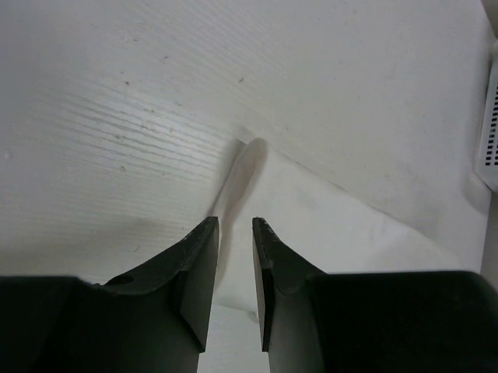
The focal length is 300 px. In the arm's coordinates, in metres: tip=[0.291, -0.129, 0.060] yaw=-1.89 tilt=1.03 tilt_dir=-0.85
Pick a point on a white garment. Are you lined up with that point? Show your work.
White garment: at (329, 227)
Spot straight below the gripper: (183, 215)
Offset right in the picture ≈ 0.128 m
Offset up in the picture ≈ -0.020 m
Picture right, in the arm's axes = (cos(yaw), sin(yaw)) = (cos(-1.89), sin(-1.89)) = (-0.314, -0.949)
Picture up, in the arm's axes = (-sin(yaw), cos(yaw)) = (0.949, -0.314)
Move = offset right · picture right + offset up · picture up = 0.128 · (-0.314, -0.949) + (-0.020) · (0.949, -0.314) = (-0.059, -0.115) m
New position = tip + move = (0.291, -0.129) + (-0.059, -0.115) = (0.232, -0.244) m
Distance to move = √((-0.059)² + (-0.115)²) = 0.129 m
Lined up (within 0.02 m)? 0.129 ≥ 0.02, so no
